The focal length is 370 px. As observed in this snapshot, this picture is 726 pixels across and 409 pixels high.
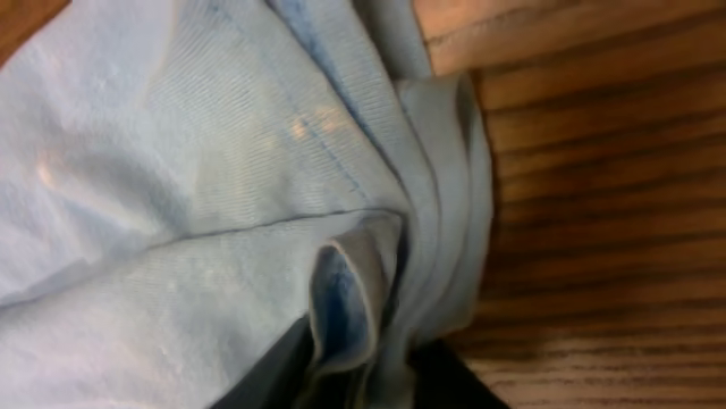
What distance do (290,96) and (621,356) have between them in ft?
0.311

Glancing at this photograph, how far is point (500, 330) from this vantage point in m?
0.089

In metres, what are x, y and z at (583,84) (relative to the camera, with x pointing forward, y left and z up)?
(0.070, -0.043, 0.022)

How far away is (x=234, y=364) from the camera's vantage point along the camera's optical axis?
0.119 metres

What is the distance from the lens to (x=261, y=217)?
0.319ft

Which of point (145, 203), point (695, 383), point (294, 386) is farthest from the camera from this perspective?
point (145, 203)

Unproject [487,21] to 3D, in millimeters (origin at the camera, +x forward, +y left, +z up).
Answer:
(72, -25, 36)

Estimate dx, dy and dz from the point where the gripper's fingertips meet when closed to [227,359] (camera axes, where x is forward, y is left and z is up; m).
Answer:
(0.025, 0.043, -0.016)

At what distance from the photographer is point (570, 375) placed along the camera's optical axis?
8.7 cm

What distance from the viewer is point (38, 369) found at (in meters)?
0.163

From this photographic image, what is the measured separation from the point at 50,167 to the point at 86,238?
0.025 metres

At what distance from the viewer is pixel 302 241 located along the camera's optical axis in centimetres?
9.3

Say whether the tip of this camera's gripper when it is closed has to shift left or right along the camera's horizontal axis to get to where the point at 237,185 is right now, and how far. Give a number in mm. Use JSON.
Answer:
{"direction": "left", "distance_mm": 32}

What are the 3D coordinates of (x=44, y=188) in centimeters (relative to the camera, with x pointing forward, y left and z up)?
(12.3, 10.6, 0.5)

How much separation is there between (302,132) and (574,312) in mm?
74

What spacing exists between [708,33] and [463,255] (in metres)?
0.058

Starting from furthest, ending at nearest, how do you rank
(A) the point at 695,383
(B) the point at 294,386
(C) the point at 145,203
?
(C) the point at 145,203, (A) the point at 695,383, (B) the point at 294,386

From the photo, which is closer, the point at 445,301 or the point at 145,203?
the point at 445,301

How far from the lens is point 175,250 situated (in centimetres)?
11.1

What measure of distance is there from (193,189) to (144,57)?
1.41 inches

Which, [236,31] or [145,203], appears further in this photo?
[145,203]

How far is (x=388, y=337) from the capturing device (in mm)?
76

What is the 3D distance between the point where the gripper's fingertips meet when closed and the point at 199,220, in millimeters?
56

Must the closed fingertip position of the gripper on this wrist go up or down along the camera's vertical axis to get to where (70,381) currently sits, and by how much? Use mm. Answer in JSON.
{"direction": "down", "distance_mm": 43}

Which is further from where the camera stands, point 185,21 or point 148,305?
point 148,305

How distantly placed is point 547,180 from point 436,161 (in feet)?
0.076

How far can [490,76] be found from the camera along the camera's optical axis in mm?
74
